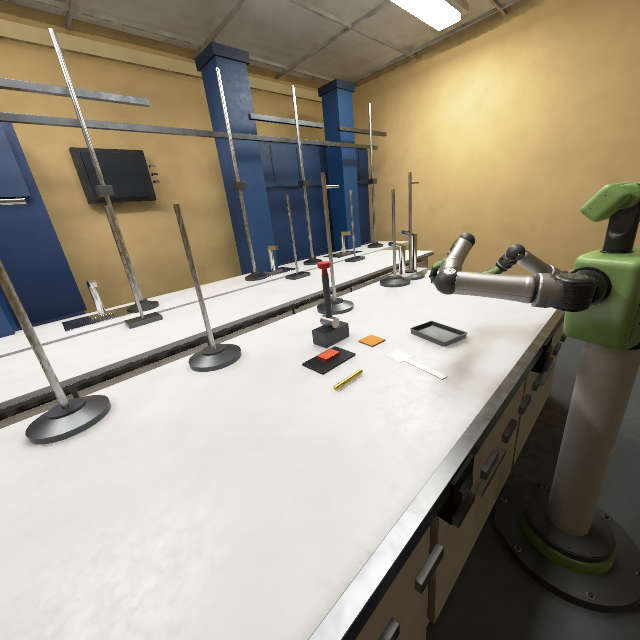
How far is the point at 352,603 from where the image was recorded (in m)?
0.502

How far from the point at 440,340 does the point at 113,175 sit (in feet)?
12.755

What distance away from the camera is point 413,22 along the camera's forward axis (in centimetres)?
373.5

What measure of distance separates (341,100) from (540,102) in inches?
99.12

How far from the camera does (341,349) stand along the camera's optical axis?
144.6 centimetres

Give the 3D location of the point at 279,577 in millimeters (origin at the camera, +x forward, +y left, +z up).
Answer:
(576, 79, -503)

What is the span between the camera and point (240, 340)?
5.655ft

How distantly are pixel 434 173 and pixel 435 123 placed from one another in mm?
698

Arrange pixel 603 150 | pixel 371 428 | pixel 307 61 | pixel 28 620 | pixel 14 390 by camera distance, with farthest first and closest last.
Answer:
pixel 307 61 > pixel 603 150 > pixel 14 390 > pixel 371 428 > pixel 28 620

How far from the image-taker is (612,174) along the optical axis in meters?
3.392

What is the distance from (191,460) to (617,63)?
17.144ft

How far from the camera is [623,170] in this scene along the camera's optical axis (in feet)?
10.900

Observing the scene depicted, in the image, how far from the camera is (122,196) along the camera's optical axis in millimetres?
3415

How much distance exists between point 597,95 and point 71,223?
603.2 cm

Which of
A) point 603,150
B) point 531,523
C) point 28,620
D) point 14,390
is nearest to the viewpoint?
point 28,620

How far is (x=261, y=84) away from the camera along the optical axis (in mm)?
4420

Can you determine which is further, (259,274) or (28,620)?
(259,274)

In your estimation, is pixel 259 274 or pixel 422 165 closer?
pixel 259 274

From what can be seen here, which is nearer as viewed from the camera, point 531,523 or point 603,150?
point 531,523

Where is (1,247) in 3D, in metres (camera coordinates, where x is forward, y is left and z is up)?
(2.585, 2.793, 0.636)

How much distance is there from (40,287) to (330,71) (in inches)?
200.85

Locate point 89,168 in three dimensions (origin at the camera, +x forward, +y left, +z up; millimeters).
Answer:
(3173, 2481, 1631)

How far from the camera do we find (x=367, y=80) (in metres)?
5.091
